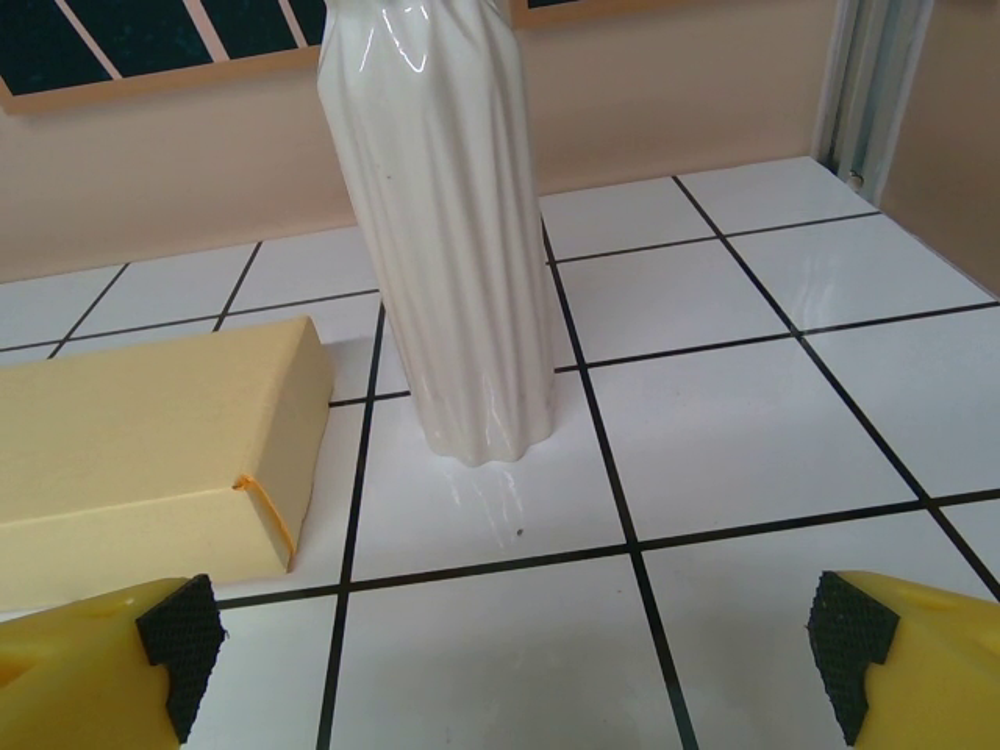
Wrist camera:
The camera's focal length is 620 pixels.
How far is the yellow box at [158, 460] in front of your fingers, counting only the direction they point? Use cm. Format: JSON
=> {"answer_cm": 10.9}
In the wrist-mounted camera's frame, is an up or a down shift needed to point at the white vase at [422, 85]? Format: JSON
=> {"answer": "up"}
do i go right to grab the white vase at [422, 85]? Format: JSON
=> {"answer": false}
